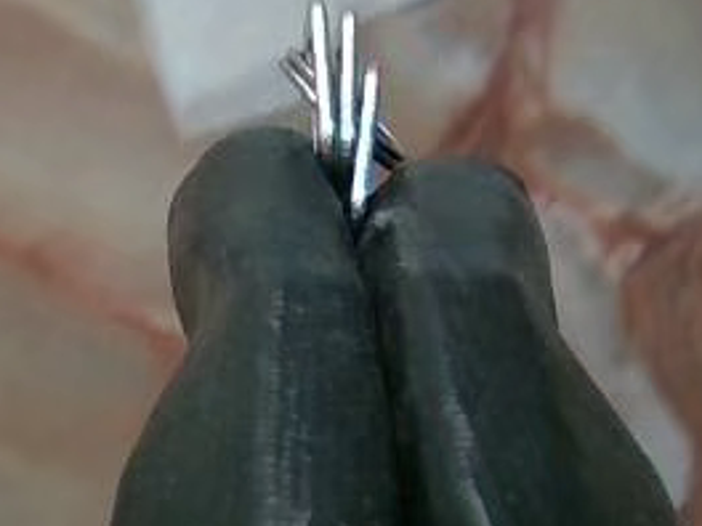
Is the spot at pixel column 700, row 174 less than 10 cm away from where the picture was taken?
nope
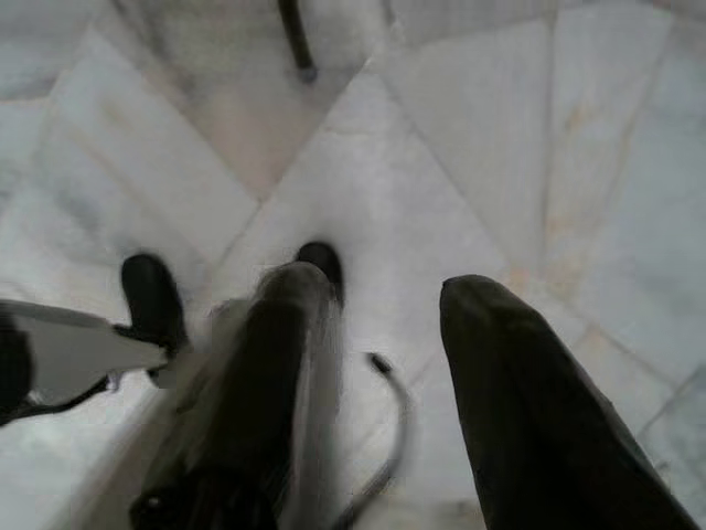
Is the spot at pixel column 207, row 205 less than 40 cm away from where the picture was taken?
nope
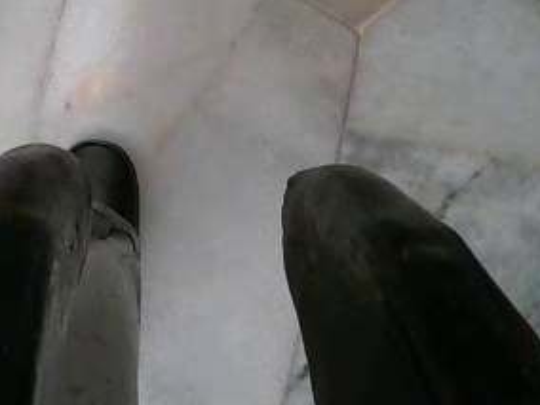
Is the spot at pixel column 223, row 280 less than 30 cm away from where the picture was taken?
nope
